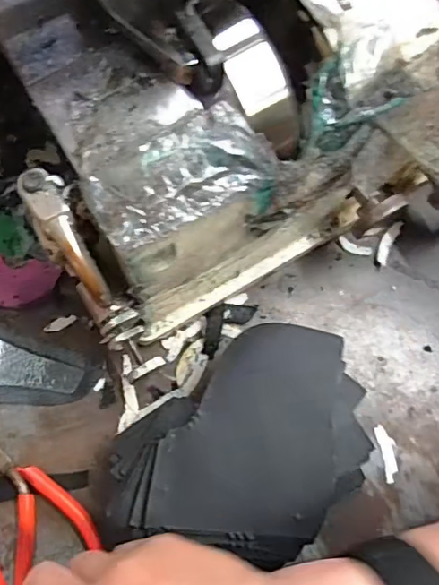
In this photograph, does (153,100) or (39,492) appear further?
(39,492)

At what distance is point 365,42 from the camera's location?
9.61 inches

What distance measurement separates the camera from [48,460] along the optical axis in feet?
1.016

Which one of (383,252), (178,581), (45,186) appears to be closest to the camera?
(178,581)

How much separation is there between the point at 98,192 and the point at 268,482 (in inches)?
6.66

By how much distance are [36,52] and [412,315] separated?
0.274m

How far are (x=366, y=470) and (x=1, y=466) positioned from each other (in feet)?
0.726

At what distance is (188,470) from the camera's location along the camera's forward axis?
0.268 m

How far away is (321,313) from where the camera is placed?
35.4cm

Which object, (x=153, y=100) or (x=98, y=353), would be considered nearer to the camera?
(x=153, y=100)

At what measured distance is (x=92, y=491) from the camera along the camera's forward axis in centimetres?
31.2

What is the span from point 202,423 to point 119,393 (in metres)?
0.073

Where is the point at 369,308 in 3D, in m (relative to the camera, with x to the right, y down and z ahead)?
(0.099, 0.011, 0.359)

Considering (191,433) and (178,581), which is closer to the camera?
(178,581)

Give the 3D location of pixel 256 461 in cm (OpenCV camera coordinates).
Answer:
(1.9, 8.9, 27.6)

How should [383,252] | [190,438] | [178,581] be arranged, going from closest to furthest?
[178,581], [190,438], [383,252]

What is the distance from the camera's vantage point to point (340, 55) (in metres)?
0.243

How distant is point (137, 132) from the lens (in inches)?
8.71

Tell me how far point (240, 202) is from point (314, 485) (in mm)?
150

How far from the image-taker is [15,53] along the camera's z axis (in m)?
0.230

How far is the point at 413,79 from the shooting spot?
0.829 ft

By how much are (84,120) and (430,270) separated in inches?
10.15

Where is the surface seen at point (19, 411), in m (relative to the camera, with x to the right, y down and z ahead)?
(-0.124, 0.074, 0.317)
